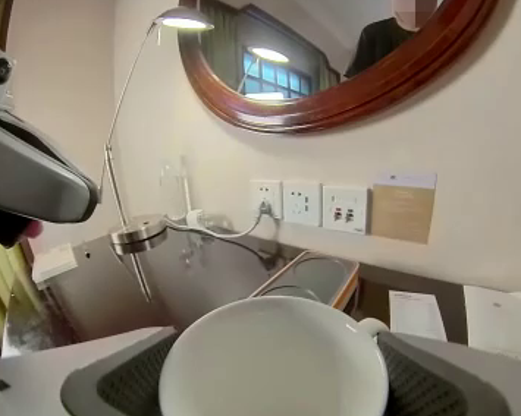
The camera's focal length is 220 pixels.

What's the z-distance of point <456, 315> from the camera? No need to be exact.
Point <456, 315> sits 209 mm from the camera.

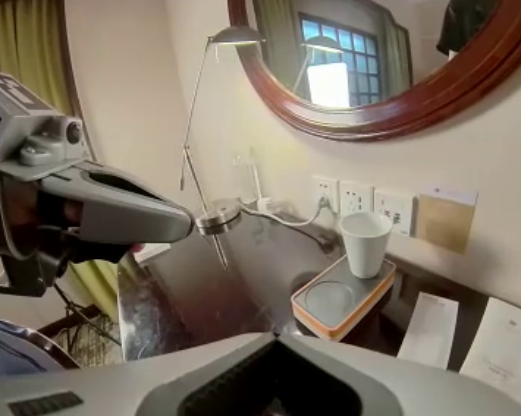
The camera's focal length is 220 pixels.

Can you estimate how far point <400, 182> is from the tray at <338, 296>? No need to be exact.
The estimated distance from point <400, 182> to the tray at <338, 296> is 246 mm.

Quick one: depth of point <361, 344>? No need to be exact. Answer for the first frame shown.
Seen from the camera, point <361, 344> lies at a depth of 70 mm.

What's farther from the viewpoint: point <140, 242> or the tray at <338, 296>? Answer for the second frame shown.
Of point <140, 242> and the tray at <338, 296>, the more distant from the viewpoint is the tray at <338, 296>.

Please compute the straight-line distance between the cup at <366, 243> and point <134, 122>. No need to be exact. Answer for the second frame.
Taking depth into account, the cup at <366, 243> and point <134, 122> are 1334 mm apart.

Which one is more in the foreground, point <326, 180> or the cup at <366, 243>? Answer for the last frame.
Between point <326, 180> and the cup at <366, 243>, the lens is nearest to the cup at <366, 243>.

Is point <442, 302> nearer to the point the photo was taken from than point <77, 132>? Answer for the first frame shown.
yes

